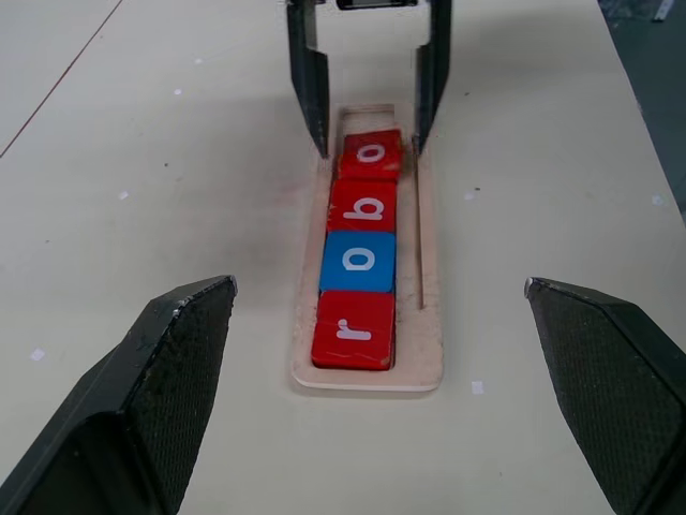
Input: I want to know how far the wooden tray at (430, 322) is from the camera. Round it.
Output: 16 cm
Input: whats closer to the camera the surface at (153, 151) or the surface at (211, 54)
Output: The surface at (153, 151)
Input: is the surface at (390, 156) behind the surface at (343, 383) depth-wise
Output: Yes
Input: Can you tell how far the surface at (357, 480) is from the camera? Round it.
Output: 14 cm
Input: Can you tell how far the surface at (217, 240) is from the camera? Round it.
Output: 20 cm
Input: how far away is the surface at (103, 107) from the camera in this shot
Round it.
Output: 27 cm
